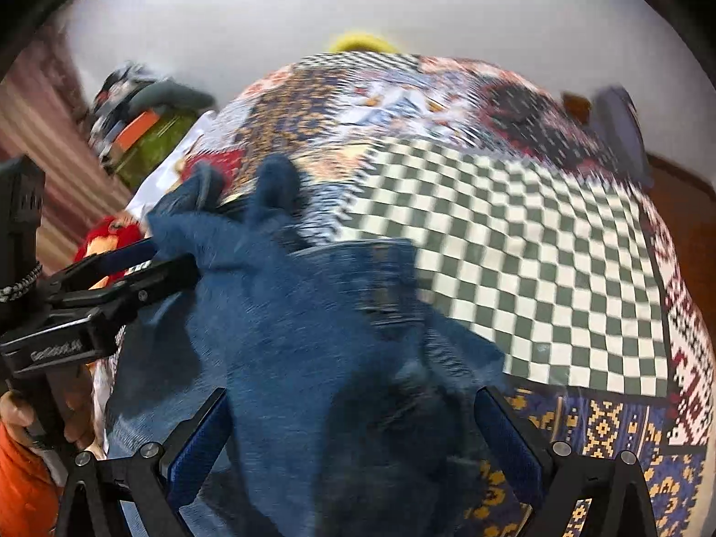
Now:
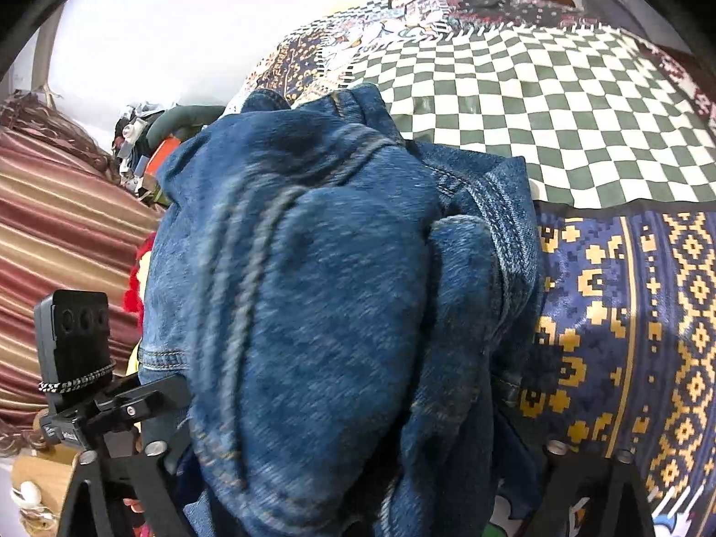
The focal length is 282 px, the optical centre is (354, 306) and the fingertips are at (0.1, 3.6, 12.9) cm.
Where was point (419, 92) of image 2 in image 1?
[434, 225]
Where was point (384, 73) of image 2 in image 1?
[405, 182]
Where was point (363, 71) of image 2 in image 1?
[384, 165]
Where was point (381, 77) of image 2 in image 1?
[401, 184]
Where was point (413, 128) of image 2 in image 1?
[421, 264]
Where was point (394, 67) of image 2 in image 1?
[416, 177]
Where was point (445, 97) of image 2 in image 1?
[455, 239]
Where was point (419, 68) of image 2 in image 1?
[440, 192]
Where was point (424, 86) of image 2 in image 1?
[440, 219]
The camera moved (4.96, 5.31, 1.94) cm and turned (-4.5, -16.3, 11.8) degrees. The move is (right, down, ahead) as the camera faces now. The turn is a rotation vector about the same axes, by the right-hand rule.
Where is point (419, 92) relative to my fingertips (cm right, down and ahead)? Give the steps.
In image 1: (434, 225)
Lens distortion: too large to triangulate
Estimated depth ≈ 14.3 cm
Right of the camera ≈ 4.3 cm
Down from the camera ≈ -14.2 cm
From the fingertips = (right, down, depth) - fingertips = (4.3, -14.2, 14.3) - (0.1, 3.6, 12.9) = (4.2, -17.8, 1.4) cm
If I closed now, would that point be between the fingertips? no
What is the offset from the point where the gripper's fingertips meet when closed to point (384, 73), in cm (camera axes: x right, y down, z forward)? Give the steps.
In image 1: (405, 182)
Lens distortion: too large to triangulate
Estimated depth ≈ 15.9 cm
Right of the camera ≈ 2.3 cm
Down from the camera ≈ -17.7 cm
From the fingertips = (right, down, depth) - fingertips = (2.3, -17.7, 15.9) - (0.1, 3.6, 12.9) = (2.2, -21.3, 3.0) cm
If I closed now, would that point be between the fingertips? no
